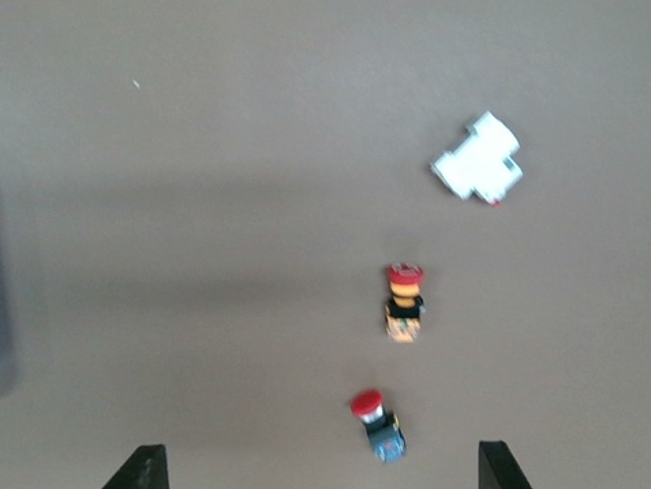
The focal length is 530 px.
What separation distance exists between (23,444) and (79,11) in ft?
1.56

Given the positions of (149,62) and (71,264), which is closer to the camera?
(149,62)

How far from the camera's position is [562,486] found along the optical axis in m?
0.62

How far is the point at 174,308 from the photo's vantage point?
582mm

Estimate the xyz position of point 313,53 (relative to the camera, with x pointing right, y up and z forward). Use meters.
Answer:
(-0.012, 0.187, 0.526)

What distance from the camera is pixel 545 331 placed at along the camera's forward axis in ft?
1.91

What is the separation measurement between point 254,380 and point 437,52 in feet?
1.31

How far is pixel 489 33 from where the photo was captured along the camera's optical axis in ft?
1.70

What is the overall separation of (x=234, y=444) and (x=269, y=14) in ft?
1.54

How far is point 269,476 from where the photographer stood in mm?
625

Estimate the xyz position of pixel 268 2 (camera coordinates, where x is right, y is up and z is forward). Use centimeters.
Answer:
(-5.5, 23.3, 51.7)

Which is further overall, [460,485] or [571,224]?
[460,485]

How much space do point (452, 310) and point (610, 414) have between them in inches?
9.40

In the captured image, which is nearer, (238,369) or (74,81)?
(74,81)

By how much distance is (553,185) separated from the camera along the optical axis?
0.55m

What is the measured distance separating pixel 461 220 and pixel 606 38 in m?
0.23

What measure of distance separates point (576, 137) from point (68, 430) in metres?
0.65

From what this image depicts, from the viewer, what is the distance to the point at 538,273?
0.57 meters

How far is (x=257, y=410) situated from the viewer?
60.7 centimetres

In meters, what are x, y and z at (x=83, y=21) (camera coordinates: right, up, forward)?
(-0.231, 0.214, 0.524)

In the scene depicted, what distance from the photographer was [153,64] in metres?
0.53
